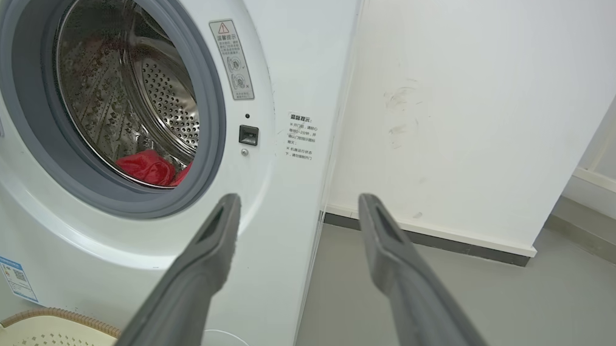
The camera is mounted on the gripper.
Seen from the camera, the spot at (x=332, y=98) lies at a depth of 30.3 centimetres.
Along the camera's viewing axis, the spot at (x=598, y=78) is 76.3 centimetres out.
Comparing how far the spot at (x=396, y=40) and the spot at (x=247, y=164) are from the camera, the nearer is the spot at (x=247, y=164).
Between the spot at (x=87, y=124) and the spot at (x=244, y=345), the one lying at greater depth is the spot at (x=87, y=124).
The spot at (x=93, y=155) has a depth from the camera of 51.7 centimetres.
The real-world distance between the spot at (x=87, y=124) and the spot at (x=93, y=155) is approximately 17.8 centimetres.
